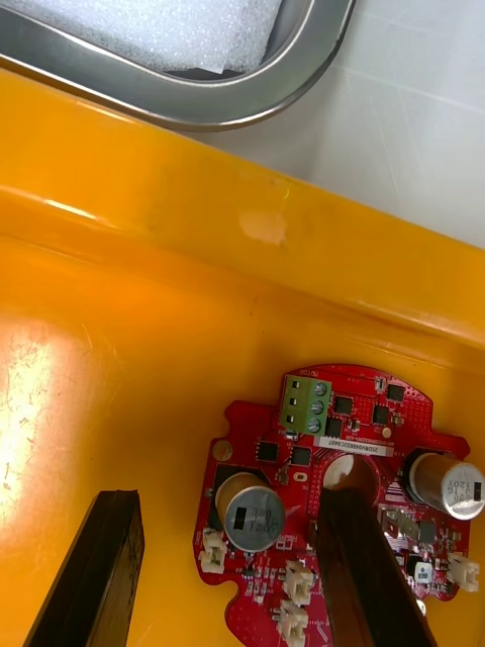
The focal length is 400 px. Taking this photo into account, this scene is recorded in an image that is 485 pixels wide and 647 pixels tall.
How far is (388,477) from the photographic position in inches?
4.96

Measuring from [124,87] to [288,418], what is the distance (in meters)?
0.095

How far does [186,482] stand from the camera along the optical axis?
0.120 m

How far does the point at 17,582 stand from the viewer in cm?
11.4

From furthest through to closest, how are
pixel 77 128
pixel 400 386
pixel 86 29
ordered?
pixel 400 386 → pixel 86 29 → pixel 77 128

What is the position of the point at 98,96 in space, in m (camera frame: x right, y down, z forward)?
(-0.030, -0.048, 0.087)

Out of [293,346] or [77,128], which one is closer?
[77,128]

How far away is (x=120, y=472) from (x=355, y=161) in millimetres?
122

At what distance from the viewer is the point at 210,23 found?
113 mm

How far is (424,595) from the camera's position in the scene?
126 millimetres

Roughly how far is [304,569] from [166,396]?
63 millimetres

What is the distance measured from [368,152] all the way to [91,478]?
134 millimetres

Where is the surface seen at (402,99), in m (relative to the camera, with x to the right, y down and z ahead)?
(0.057, -0.072, 0.131)

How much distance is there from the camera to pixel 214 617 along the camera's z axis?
0.405 ft

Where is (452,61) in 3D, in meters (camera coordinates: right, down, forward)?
(0.075, -0.086, 0.134)

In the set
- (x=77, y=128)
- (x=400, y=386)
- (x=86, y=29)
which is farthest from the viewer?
(x=400, y=386)

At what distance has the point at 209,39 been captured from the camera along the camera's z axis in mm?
112

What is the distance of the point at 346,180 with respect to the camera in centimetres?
12.9

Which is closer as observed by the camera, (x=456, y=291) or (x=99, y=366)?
(x=456, y=291)

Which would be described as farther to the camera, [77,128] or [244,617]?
[244,617]

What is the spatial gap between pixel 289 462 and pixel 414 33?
0.146 metres

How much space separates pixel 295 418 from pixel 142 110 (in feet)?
0.288

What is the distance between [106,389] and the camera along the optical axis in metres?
0.116
